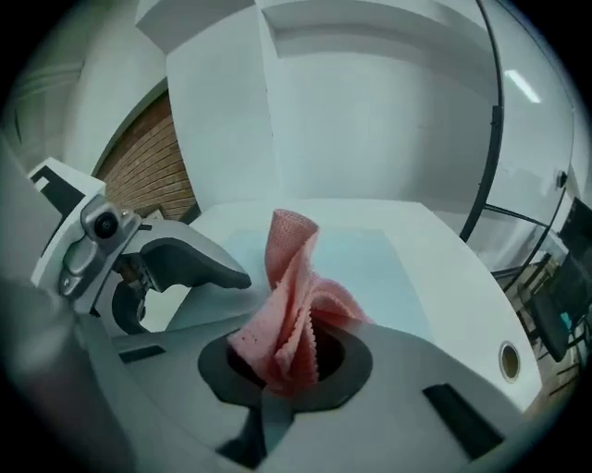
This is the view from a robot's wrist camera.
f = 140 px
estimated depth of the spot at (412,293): 15.8 centimetres
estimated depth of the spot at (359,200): 43.7 centimetres
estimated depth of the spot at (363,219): 33.3 centimetres
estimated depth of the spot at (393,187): 54.2 centimetres
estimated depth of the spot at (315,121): 44.3 centimetres
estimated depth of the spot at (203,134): 36.9 centimetres
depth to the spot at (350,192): 59.3 centimetres
